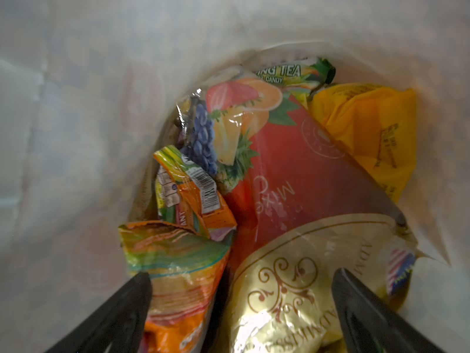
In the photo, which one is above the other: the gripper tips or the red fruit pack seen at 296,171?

the red fruit pack seen at 296,171

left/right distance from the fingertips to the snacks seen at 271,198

1.7 cm to the right

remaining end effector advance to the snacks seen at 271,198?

roughly 3.5 cm

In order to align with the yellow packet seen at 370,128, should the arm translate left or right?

right

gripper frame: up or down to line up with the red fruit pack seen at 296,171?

up

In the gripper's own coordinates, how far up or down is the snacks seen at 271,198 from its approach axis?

2.2 cm up

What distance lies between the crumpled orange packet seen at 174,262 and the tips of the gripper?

roughly 3.7 cm

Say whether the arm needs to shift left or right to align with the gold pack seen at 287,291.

right

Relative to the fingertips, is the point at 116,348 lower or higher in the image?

lower

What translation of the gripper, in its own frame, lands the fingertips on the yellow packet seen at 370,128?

9.7 cm to the right, 4.7 cm up, 8.6 cm forward

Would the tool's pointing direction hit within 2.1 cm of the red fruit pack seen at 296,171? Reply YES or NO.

NO

